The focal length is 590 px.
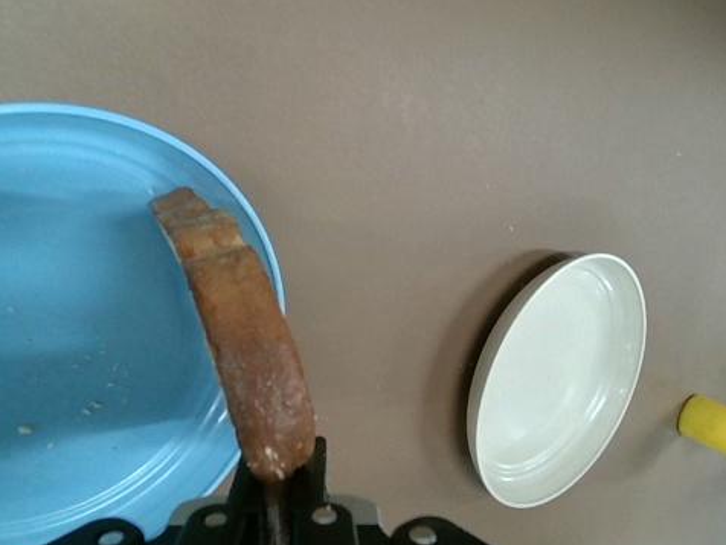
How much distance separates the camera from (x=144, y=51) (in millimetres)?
229

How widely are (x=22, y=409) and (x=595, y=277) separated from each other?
0.392 metres

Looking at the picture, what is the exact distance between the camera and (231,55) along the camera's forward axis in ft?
0.829

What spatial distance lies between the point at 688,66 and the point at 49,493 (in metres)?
0.536

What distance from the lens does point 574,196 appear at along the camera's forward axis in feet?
1.445

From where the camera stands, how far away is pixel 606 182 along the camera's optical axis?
0.461 metres

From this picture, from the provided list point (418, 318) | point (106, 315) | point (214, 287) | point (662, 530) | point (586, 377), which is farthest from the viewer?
point (662, 530)

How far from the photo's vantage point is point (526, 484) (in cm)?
47.2

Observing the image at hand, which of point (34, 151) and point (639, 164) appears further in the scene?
point (639, 164)

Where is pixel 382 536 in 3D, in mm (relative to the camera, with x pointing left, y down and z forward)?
(-4, 53, 121)

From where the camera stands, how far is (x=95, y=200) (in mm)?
219

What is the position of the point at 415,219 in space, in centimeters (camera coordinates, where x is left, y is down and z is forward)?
(-3.0, -3.2, 34.9)

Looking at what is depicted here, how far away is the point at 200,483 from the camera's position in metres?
0.267

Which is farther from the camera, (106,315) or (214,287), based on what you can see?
(106,315)

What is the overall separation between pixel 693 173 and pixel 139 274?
49.9cm

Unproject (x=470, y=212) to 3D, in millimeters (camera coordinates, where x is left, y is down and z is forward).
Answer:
(-67, -38, 377)

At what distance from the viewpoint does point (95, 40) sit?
8.55 inches

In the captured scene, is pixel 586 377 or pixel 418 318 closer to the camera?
pixel 418 318

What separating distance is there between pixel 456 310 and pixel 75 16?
0.277m

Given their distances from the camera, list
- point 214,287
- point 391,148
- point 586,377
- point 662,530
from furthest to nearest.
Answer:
point 662,530 → point 586,377 → point 391,148 → point 214,287

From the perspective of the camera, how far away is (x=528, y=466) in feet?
1.570

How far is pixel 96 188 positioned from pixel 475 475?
0.354 meters

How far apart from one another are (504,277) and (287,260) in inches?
6.98
